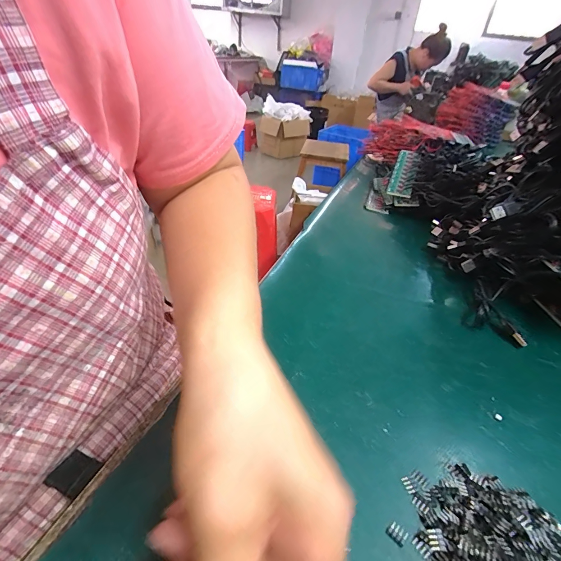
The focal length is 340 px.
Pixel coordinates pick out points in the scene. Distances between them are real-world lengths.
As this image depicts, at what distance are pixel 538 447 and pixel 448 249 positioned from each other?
10.30 inches

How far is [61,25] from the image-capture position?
15.1 cm

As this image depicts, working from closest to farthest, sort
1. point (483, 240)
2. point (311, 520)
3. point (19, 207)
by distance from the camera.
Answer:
point (311, 520) < point (19, 207) < point (483, 240)

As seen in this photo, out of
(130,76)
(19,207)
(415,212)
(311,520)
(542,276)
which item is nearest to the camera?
(311,520)

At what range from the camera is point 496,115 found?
1.055 meters

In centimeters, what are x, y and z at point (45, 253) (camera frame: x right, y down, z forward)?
(-12.0, -1.4, 17.3)

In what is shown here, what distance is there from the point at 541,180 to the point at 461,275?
125mm

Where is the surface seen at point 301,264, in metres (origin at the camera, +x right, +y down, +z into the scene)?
(0.025, -0.020, 0.400)

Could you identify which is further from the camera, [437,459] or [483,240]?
[483,240]

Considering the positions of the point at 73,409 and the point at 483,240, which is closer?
the point at 73,409

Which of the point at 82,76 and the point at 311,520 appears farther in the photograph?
the point at 82,76

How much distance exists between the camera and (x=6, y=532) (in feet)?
0.706

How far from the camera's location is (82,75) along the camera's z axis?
0.165 metres

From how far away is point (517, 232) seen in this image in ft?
1.179

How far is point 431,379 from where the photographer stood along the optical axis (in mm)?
281

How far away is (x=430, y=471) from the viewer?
217mm

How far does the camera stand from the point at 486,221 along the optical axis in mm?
381

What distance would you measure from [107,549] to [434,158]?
648mm

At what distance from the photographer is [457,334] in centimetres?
32.9

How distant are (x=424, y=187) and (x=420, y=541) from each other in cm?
47.1

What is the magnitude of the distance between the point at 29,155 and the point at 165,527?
0.178m

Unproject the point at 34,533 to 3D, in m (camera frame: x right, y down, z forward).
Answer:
(-0.162, 0.167, 0.222)

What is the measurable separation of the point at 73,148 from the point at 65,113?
16mm
